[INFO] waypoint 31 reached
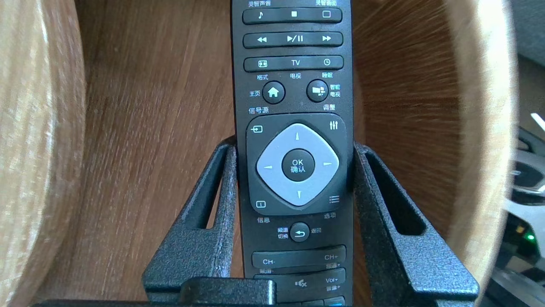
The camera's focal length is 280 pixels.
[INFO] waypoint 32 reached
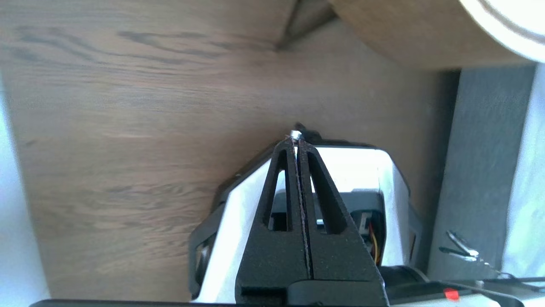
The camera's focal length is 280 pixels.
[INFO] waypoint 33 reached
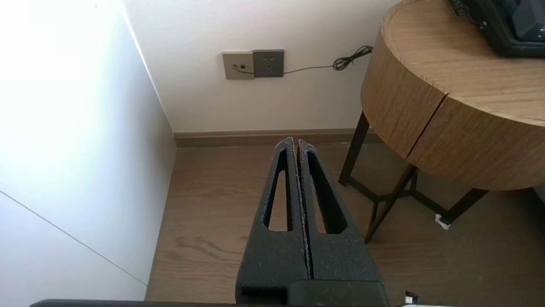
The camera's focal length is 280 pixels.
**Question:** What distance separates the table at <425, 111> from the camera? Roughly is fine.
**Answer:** 0.43 metres.

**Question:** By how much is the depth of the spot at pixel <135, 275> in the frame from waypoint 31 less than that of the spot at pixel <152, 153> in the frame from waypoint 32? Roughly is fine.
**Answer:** 0.53 metres.

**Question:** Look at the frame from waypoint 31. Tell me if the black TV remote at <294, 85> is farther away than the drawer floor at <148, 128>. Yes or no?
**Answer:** No.

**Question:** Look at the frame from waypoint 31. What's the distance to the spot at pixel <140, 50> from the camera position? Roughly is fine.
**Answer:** 0.20 metres.

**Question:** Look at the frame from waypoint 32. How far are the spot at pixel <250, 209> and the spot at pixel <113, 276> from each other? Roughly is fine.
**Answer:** 0.54 metres.

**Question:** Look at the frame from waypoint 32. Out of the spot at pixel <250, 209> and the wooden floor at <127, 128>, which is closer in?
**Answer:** The spot at pixel <250, 209>.

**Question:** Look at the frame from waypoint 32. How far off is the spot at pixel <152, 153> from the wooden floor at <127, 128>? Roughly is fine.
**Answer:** 0.09 metres.

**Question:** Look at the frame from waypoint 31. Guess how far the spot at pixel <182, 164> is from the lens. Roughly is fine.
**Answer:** 0.21 metres.

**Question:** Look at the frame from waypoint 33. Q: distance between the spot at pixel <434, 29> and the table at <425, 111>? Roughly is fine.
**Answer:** 0.19 metres.

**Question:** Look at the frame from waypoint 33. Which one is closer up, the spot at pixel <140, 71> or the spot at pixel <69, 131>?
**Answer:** The spot at pixel <69, 131>.

